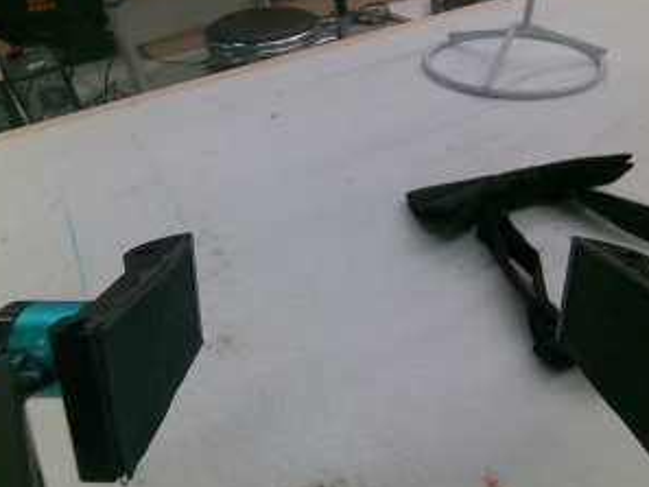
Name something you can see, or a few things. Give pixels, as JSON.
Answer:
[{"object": "bow tie", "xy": [525, 191]}]

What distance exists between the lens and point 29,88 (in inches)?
54.63

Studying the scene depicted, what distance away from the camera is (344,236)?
23.0 cm

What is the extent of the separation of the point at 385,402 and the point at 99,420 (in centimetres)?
11.2

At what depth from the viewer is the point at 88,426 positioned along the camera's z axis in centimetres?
6.7

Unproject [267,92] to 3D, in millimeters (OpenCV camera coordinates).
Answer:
(-44, -118, 371)

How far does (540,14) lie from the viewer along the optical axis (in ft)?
1.517

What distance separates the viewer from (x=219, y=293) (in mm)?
208

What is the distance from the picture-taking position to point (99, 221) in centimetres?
25.8

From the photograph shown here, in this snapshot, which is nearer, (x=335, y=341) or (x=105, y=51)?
(x=335, y=341)

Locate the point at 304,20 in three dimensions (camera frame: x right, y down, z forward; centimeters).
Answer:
(-5.3, -60.5, 127.9)

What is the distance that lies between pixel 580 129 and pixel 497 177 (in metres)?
0.106

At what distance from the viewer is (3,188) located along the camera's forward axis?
29.3 cm

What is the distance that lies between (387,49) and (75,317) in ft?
1.351

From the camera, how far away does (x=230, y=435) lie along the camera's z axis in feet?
0.516

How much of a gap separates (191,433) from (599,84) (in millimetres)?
347

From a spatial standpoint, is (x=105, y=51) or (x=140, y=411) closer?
(x=140, y=411)
